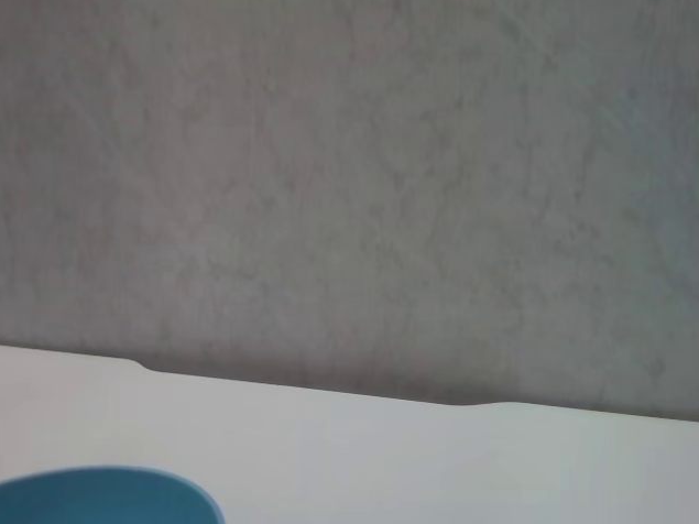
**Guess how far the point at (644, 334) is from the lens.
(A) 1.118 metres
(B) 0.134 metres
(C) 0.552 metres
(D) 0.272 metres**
C

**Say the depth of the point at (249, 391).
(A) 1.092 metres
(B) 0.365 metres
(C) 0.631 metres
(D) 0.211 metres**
C

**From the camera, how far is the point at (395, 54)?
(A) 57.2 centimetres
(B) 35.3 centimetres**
A

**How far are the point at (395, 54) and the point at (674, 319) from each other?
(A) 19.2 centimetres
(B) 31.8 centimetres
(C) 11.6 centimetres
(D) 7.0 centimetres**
B

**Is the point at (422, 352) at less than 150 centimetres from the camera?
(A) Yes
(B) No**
A

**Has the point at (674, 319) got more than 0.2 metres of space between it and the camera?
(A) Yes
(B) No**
A

